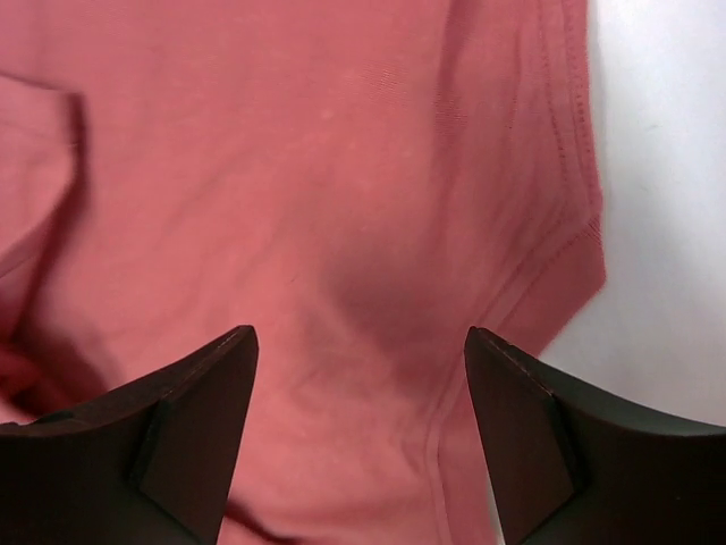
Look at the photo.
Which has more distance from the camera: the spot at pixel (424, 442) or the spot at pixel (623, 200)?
the spot at pixel (424, 442)
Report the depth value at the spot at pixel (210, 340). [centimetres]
~21.4 centimeters
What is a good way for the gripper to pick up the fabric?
Pinch a raised fold or a stitched edge between the two fingers, then lift slowly so the fabric doesn't slip out.
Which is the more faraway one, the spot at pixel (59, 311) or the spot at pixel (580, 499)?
the spot at pixel (59, 311)
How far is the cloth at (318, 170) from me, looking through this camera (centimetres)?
~16.8 centimeters
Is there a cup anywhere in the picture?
No, there is no cup in view.
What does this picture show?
A close view of red, loosely folded fabric with stitched edges on a pale surface, with two dark gripper fingers reaching in from the bottom.
